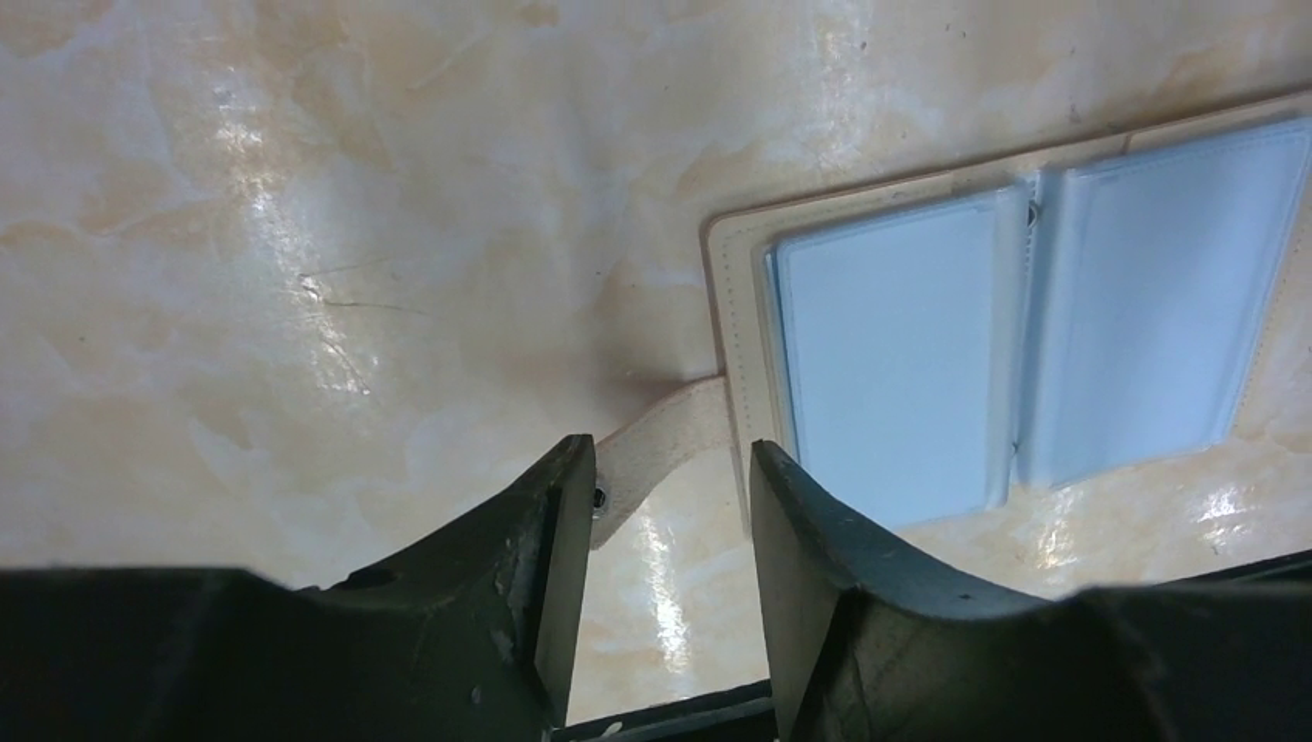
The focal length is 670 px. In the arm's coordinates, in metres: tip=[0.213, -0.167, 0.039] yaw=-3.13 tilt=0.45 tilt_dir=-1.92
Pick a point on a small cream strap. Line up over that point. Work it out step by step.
Small cream strap: at (681, 425)
Going straight down, the gripper lands at: (648, 400)
Offset right in the picture ≈ 0.009 m
Offset up in the picture ≈ -0.009 m
Picture right, in the arm's axes = (cos(yaw), sin(yaw)) = (cos(-3.13), sin(-3.13)) = (-1.000, -0.012)
Picture up, in the arm's axes = (-sin(yaw), cos(yaw)) = (0.012, -1.000)
Move = offset right · picture right + offset up · picture up = 0.009 · (-1.000, -0.012) + (-0.009) · (0.012, -1.000) = (-0.009, 0.009) m
Goal = tip + move = (0.213, -0.167) + (-0.009, 0.009) = (0.204, -0.158) m
Distance to move = √((-0.009)² + 0.009²) = 0.013 m
Already lined up (within 0.02 m)? 0.013 < 0.02, so yes
